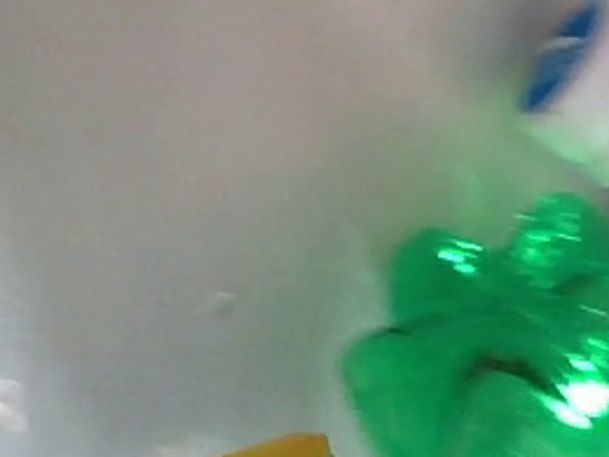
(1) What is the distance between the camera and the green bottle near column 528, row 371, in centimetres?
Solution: 13.8 cm.
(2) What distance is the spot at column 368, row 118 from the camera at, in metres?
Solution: 0.165 m.
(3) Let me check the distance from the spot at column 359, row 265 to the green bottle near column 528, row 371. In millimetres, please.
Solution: 46 mm.
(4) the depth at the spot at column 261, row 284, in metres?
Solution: 0.170 m.
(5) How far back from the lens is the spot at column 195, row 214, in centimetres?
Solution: 16.0 cm.
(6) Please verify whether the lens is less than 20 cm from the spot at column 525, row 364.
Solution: Yes.
